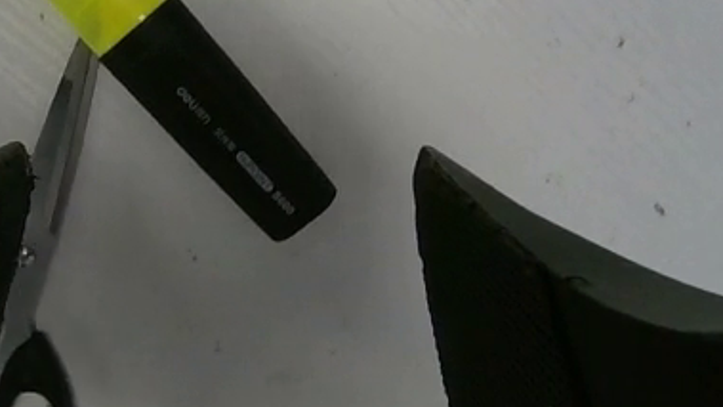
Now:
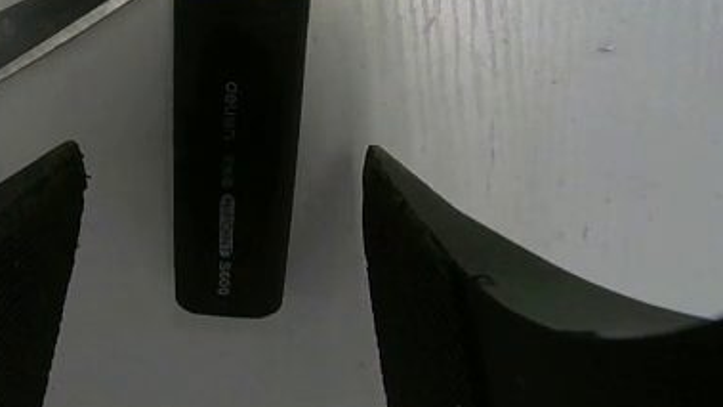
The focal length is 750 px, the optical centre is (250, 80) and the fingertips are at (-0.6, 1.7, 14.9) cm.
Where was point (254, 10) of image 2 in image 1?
[154, 36]
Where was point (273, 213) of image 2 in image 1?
[277, 141]
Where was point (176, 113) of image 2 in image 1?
[171, 132]
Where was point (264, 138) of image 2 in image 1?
[230, 104]
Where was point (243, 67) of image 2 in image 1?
[177, 75]
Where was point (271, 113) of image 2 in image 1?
[221, 86]
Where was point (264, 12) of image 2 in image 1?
[160, 32]
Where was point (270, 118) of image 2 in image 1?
[222, 89]
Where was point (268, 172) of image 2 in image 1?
[251, 121]
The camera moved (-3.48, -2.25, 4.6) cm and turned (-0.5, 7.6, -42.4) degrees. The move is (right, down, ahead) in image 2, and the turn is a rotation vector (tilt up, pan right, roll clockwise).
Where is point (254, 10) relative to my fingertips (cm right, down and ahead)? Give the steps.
Match in image 1: (154, 36)
Lens distortion: small
Corrected for the turn = (154, 36) rotated by (0.5, -7.6, 42.4) degrees = (119, -61)
Shift in x = 119 - 254 = -135 px
Pixels from centre = 119 - 250 = -131 px
Depth = (focal length × move right - pixels from centre × move ahead) / shift = (750 × (-3.48) - (-131) × 4.6) / (-135) = (-2610 - (-602.6)) / (-135) = -2007.4 / (-135) = 14.9 cm
Right of the camera = (x - centre x) × depth / focal length = (254 - 250) × 14.9 / 750 = 0.1 cm
Down from the camera = (y - centre y) × depth / focal length = (10 - 80) × 14.9 / 750 = -1.4 cm
From the fingertips = (right, down, depth) - fingertips = (0.1, -1.4, 14.9) - (-0.6, 1.7, 14.9) = (0.7, -3.1, 0.0) cm
Between the fingers? no
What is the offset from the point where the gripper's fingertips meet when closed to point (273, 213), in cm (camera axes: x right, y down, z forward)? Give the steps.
Match in image 1: (277, 141)
Lens distortion: small
Corrected for the turn = (277, 141) rotated by (0.5, -7.6, 42.4) degrees = (140, 102)
Shift in x = 140 - 273 = -133 px
Pixels from centre = 140 - 250 = -110 px
Depth = (focal length × move right - pixels from centre × move ahead) / shift = (750 × (-3.48) - (-110) × 4.6) / (-133) = (-2610 - (-506)) / (-133) = -2104 / (-133) = 15.8 cm
Right of the camera = (x - centre x) × depth / focal length = (273 - 250) × 15.8 / 750 = 0.5 cm
Down from the camera = (y - centre y) × depth / focal length = (213 - 80) × 15.8 / 750 = 2.8 cm
From the fingertips = (right, down, depth) - fingertips = (0.5, 2.8, 15.8) - (-0.6, 1.7, 14.9) = (1.1, 1.1, 0.9) cm
Between the fingers? maybe
